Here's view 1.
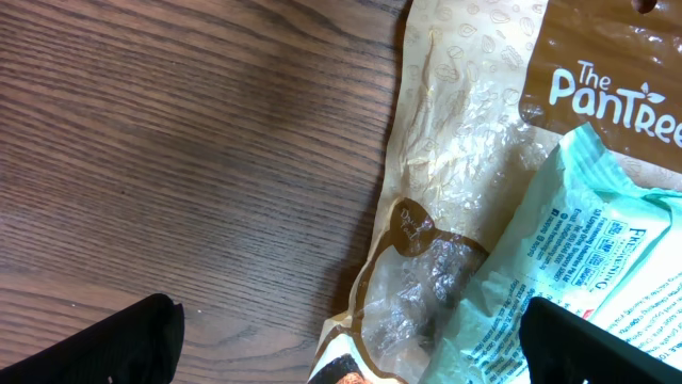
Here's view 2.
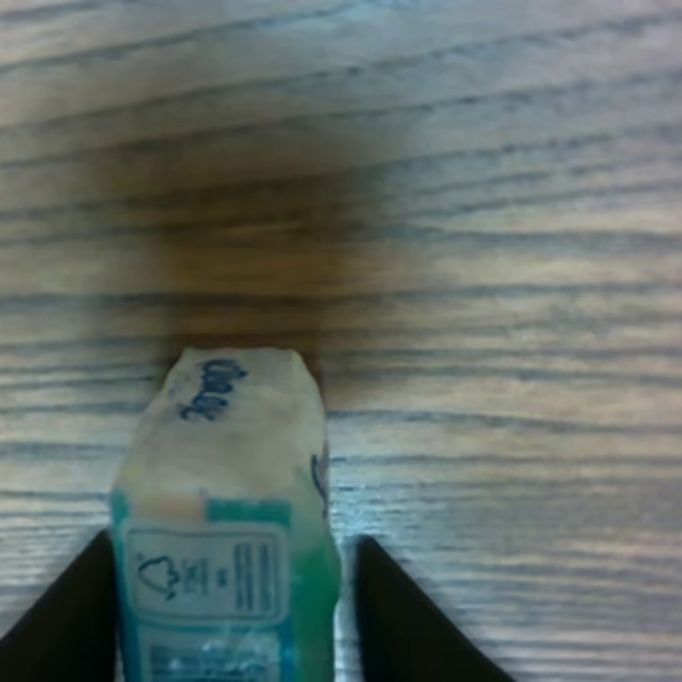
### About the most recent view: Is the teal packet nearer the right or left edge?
left

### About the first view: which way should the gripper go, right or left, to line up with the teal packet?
right

